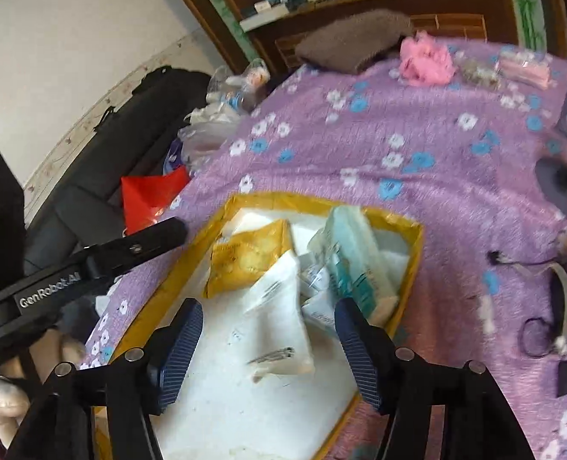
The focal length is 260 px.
measured depth of the point at x=166, y=66 - 117.6 cm
measured depth of the point at x=326, y=119 - 34.4 cm
measured depth of the point at x=417, y=321 - 15.1 cm
measured depth of the point at x=377, y=265 - 13.4 cm
measured depth of the point at x=128, y=341 - 18.9 cm
measured depth of the point at x=142, y=179 - 84.4 cm
